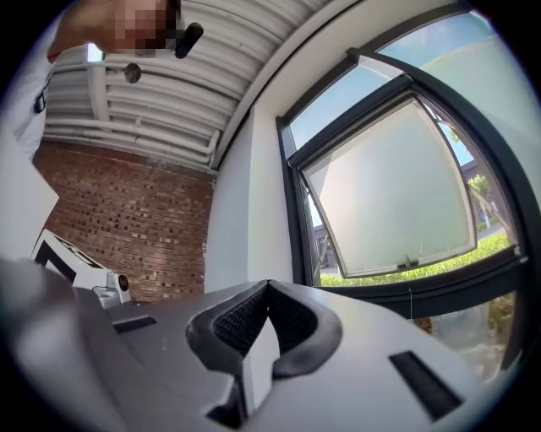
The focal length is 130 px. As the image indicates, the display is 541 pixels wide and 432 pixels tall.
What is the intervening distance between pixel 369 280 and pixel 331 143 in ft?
2.726

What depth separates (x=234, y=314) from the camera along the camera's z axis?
2.55 inches

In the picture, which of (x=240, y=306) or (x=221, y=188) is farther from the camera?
(x=221, y=188)

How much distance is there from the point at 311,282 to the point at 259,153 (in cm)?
78.2

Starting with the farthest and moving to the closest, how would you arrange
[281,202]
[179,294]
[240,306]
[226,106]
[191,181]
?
[191,181], [226,106], [179,294], [281,202], [240,306]

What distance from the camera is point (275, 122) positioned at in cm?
108.8

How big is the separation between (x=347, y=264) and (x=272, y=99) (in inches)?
59.53

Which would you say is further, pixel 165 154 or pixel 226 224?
pixel 165 154

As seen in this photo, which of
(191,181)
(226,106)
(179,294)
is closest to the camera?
(179,294)

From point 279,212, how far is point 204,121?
1.631 m

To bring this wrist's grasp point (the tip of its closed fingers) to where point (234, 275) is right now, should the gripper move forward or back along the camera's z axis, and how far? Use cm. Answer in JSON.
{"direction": "forward", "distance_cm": 45.2}

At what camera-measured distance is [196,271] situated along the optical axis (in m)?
1.238

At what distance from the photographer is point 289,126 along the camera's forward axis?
1097mm

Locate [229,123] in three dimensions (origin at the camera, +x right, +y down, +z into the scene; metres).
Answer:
(-0.471, -1.064, 1.231)

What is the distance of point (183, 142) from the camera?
1.175 m

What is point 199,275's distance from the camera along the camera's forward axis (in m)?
1.247

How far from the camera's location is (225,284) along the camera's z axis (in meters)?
0.647

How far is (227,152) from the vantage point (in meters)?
1.529

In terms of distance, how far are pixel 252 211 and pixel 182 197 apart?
132.7cm

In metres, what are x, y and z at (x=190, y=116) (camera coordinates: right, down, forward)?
(-0.998, -1.247, 1.193)

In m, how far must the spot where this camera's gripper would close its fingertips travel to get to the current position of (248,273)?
0.402

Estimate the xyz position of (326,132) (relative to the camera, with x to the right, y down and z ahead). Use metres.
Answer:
(0.303, -0.458, 0.591)

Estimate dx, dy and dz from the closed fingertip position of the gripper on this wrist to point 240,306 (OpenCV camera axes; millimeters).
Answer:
(-12, 4, -36)

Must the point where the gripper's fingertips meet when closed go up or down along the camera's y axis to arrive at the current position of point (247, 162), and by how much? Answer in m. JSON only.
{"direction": "up", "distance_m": 0.380}

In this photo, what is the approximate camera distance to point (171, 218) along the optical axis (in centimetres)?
125.3

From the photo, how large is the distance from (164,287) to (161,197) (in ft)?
3.339

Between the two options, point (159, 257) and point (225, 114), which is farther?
point (225, 114)
